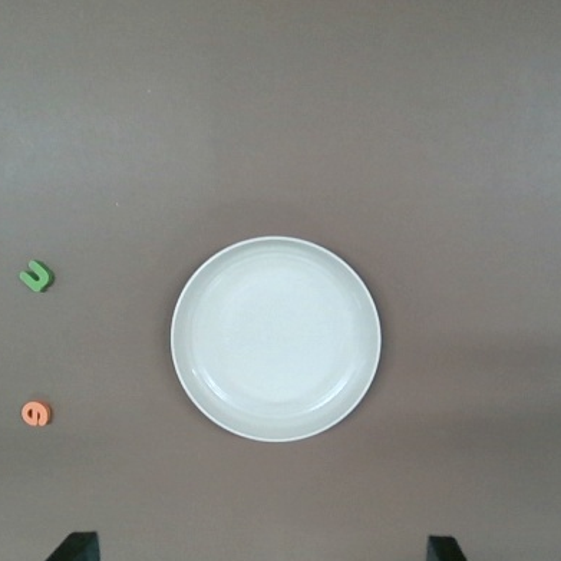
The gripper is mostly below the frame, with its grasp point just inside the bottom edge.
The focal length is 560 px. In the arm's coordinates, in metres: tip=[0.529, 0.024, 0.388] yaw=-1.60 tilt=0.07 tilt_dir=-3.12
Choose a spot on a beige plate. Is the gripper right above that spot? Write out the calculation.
Beige plate: at (276, 337)
Where the gripper would land: (288, 332)
Gap right in the picture ≈ -0.012 m
Gap up in the picture ≈ -0.004 m
Picture right, in the arm's axes = (cos(yaw), sin(yaw)) = (cos(-1.60), sin(-1.60)) = (-0.029, -1.000)
Picture up, in the arm's axes = (-sin(yaw), cos(yaw)) = (1.000, -0.029)
Move = gap right × picture right + gap up × picture up = -0.012 × (-0.029, -1.000) + (-0.004) × (1.000, -0.029) = (-0.004, 0.012) m
Target = tip + move = (0.529, 0.024) + (-0.004, 0.012) = (0.525, 0.036) m
Length of the move = √((-0.004)² + 0.012²) = 0.013 m
Lined up (within 0.02 m)? 0.013 < 0.02, so yes
